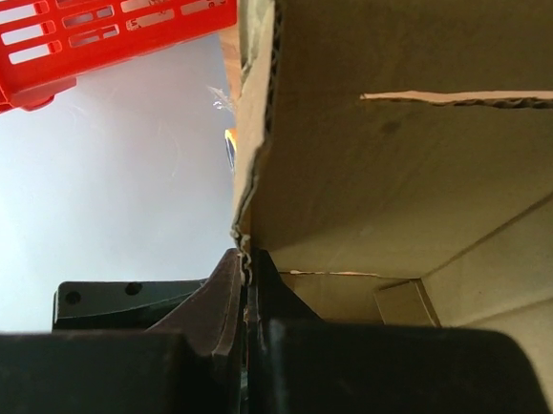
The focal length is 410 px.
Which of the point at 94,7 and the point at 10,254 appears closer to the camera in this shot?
the point at 94,7

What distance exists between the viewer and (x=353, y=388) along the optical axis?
0.102 feet

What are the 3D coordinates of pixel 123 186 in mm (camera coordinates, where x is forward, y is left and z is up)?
(673, 258, 35)

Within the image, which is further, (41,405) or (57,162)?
(57,162)

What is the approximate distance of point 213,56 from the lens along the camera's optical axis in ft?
2.07

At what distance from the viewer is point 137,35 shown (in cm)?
35.1

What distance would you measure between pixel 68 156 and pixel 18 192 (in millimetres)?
101

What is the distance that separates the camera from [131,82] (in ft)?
2.03

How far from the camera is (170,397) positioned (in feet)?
0.11

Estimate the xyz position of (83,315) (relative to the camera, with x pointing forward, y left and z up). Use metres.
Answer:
(0.213, 0.104, -0.059)

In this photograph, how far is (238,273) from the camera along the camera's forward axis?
0.11 metres

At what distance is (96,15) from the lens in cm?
33.3

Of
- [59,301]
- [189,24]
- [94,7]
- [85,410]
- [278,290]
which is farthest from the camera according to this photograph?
[189,24]

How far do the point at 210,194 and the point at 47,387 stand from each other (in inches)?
27.41

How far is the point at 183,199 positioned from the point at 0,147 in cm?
29.7

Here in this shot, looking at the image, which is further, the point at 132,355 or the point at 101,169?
the point at 101,169

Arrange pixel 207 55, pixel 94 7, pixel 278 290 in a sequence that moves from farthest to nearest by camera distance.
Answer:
pixel 207 55
pixel 94 7
pixel 278 290

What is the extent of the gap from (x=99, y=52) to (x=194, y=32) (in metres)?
0.09

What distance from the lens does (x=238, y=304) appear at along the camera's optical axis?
0.09 metres

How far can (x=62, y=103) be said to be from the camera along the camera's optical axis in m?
0.60

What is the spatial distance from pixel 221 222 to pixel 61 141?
298mm

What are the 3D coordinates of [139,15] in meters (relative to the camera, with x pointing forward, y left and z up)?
(0.346, 0.118, 0.166)

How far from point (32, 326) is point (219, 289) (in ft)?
2.55
